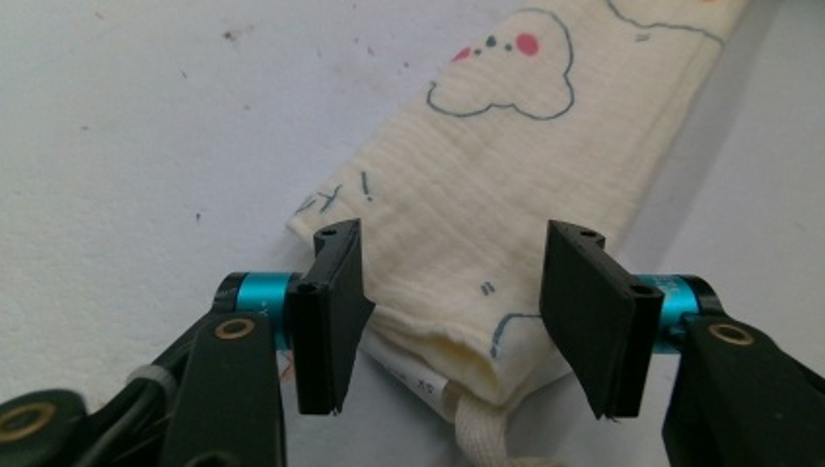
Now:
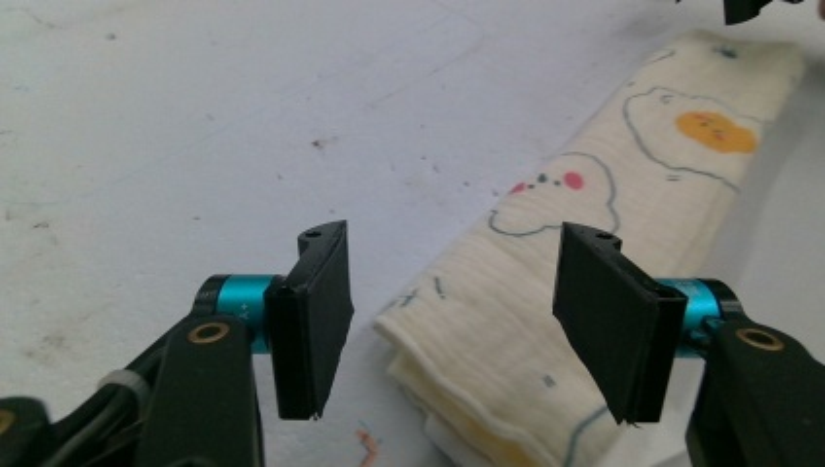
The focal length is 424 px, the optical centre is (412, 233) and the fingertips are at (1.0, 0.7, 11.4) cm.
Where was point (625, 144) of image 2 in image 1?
[590, 2]
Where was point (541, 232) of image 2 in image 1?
[487, 112]
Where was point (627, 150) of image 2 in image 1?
[592, 7]
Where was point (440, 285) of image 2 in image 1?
[367, 182]
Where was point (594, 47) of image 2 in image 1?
out of view
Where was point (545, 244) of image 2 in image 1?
[490, 128]
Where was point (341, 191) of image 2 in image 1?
[258, 85]
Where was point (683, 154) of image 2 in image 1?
[658, 9]
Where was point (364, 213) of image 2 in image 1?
[285, 105]
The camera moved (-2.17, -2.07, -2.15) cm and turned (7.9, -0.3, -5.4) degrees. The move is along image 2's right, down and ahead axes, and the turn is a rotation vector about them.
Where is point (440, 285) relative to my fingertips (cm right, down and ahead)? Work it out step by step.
Match in image 1: (367, 182)
Lens distortion: small
With the camera's turn undone = (367, 182) rotated by (-7.9, 0.3, 5.4) degrees = (372, 237)
Parallax in x = 372 - 440 = -68 px
Pixels from centre = 372 - 412 = -40 px
Depth = (focal length * move right - pixels from centre * move ahead) / parallax = (424 * (-2.17) - (-40) * (-2.15)) / (-68) = (-920.08 - 86) / (-68) = -1006.08 / (-68) = 14.8 cm
Right of the camera = (x - centre x) * depth / focal length = (440 - 412) * 14.8 / 424 = 1.0 cm
Down from the camera = (y - centre y) * depth / focal length = (285 - 233) * 14.8 / 424 = 1.8 cm
Offset = (right, down, depth) - fingertips = (1.0, 1.8, 14.8) - (1.0, 0.7, 11.4) = (0.0, 1.1, 3.4) cm
Would the fingertips close on that exact spot? no
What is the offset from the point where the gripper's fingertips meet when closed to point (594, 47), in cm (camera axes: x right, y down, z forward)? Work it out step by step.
Match in image 1: out of view, so can't triangulate
Depth by eye ≈ 29.2 cm
Right of the camera = (x - centre x) * depth / focal length = (594 - 412) * 29.2 / 424 = 12.5 cm
Down from the camera = (y - centre y) * depth / focal length = (47 - 233) * 29.2 / 424 = -12.8 cm
Offset = (right, down, depth) - fingertips = (12.5, -12.8, 29.2) - (1.0, 0.7, 11.4) = (11.5, -13.5, 17.8) cm
Would the fingertips close on that exact spot? no
